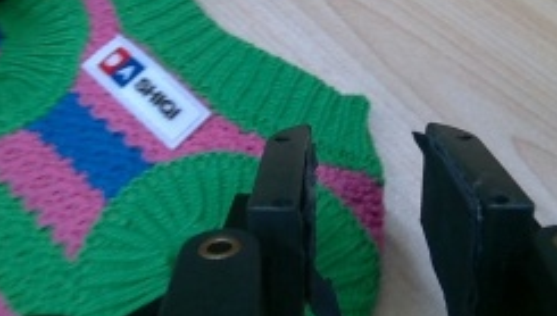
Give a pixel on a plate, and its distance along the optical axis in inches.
Not visible.
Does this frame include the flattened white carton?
No.
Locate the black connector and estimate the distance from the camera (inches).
No black connector visible.
